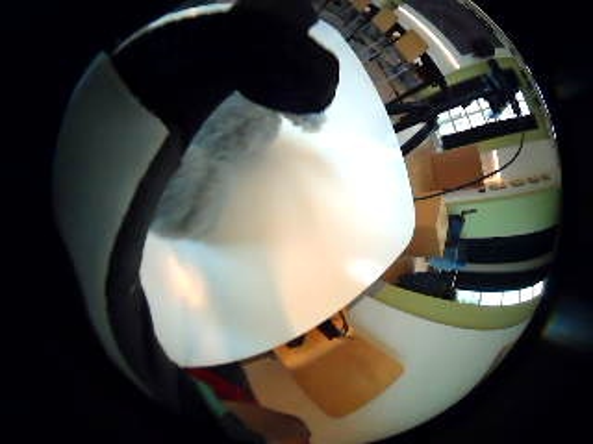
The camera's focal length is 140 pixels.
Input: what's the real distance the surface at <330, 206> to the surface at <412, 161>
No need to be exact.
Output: 63 inches
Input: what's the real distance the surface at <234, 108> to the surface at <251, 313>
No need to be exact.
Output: 8 inches
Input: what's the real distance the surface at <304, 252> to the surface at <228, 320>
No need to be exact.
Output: 4 inches
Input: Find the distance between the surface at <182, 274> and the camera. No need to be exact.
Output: 4 inches
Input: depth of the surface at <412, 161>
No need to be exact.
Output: 46 inches
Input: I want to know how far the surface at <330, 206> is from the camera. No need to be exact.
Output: 6 inches
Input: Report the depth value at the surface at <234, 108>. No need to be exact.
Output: 4 inches
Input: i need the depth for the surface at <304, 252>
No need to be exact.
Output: 6 inches
